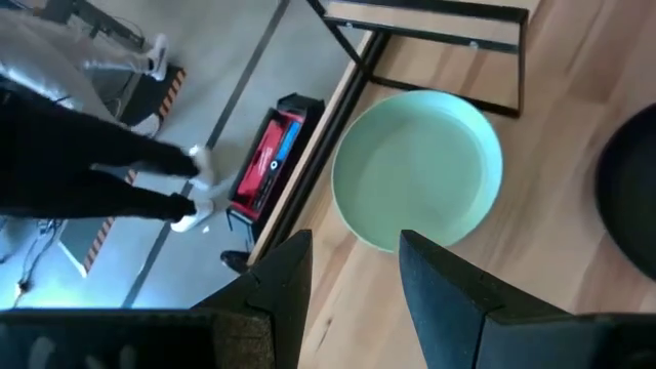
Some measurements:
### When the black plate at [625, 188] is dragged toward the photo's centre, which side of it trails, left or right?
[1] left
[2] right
[2]

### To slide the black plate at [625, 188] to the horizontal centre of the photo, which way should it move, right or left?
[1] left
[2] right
[1]

